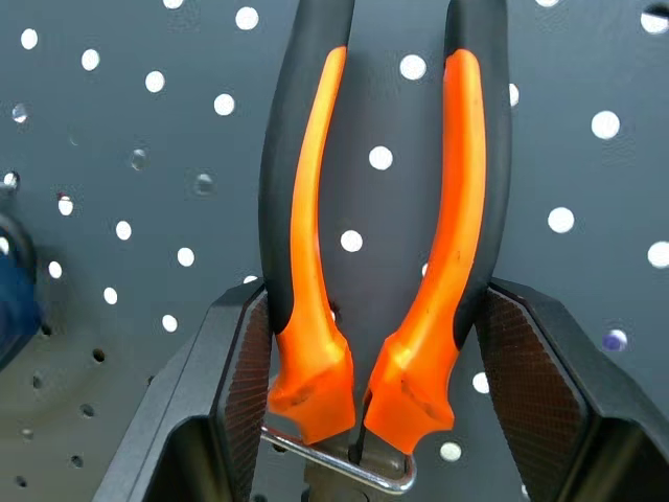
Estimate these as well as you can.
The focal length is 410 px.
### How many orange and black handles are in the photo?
There are two orange and black handles.

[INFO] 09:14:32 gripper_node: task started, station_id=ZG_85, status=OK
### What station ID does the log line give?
The station ID is ZG_85.

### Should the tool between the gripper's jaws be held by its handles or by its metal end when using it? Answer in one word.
Handles

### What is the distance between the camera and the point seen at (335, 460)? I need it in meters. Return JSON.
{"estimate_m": 0.110}

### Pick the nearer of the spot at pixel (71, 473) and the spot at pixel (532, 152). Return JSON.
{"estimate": "spot at pixel (532, 152)"}

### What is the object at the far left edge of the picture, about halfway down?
A partly visible blue object

